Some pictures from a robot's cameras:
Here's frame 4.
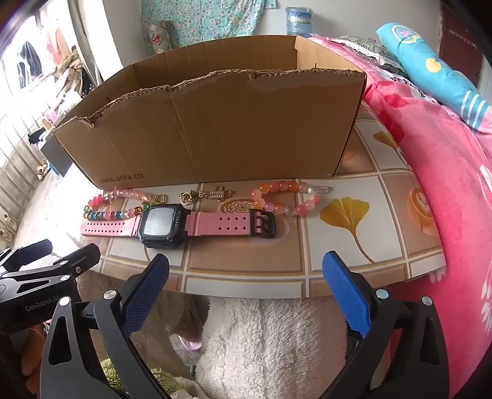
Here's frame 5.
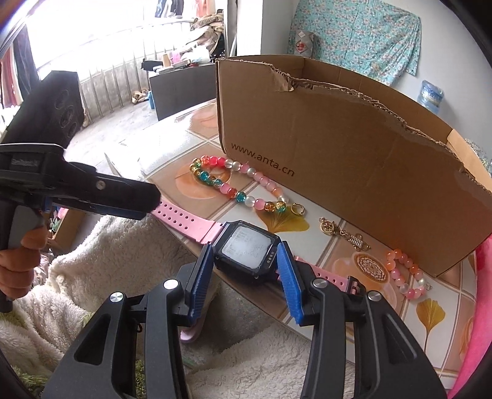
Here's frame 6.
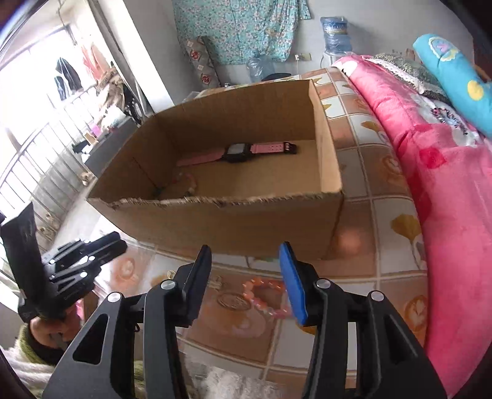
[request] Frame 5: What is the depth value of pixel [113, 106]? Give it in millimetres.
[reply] Its depth is about 1704 millimetres.
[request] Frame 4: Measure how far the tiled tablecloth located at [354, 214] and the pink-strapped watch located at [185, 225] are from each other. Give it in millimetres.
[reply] I get 153 millimetres.
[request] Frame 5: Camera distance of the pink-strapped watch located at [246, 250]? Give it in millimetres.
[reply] Approximately 127 millimetres.
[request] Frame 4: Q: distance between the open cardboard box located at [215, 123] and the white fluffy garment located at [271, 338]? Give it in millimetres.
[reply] Close to 177 millimetres.
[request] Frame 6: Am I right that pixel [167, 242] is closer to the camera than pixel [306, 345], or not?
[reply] no
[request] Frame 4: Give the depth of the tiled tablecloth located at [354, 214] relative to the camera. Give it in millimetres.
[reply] Somewhere near 155 millimetres.
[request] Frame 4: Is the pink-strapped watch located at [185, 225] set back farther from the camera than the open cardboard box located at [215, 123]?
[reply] yes
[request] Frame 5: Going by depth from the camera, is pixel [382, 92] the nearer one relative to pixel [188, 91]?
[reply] yes
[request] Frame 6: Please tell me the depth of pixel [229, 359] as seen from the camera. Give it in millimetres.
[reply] It's about 143 millimetres away.
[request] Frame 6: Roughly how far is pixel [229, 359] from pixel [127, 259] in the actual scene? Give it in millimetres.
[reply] approx 220 millimetres
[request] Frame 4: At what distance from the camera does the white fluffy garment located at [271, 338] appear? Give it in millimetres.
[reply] It's roughly 126 millimetres from the lens.
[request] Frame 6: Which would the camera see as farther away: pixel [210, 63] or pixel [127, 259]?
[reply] I think pixel [210, 63].
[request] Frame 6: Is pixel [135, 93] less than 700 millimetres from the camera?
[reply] no
